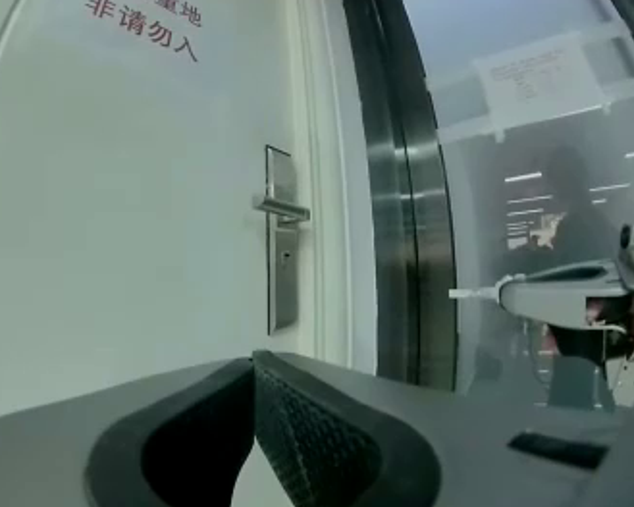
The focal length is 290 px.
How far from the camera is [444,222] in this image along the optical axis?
0.856m

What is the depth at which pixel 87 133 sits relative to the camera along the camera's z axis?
0.801 ft

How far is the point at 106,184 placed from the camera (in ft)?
0.878

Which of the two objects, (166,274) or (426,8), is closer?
(166,274)

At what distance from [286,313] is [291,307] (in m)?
0.019

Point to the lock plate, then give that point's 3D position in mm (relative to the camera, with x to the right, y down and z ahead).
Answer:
[282, 243], at (-61, -17, 518)

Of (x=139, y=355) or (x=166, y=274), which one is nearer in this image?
(x=139, y=355)

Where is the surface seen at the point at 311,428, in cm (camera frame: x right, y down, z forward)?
(0.0, 5.2, 8.2)

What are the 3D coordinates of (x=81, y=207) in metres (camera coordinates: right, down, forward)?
(-0.250, -0.045, 0.244)

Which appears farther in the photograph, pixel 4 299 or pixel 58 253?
pixel 58 253

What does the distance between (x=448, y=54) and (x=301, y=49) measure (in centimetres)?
57.7

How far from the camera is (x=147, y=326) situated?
1.012ft

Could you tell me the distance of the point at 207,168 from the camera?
39.4 centimetres

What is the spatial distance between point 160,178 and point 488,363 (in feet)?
3.021

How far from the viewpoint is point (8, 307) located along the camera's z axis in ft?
0.591

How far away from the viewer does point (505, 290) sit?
24.4 cm

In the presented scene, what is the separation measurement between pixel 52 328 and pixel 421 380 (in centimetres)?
90.9

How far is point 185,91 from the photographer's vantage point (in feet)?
1.181
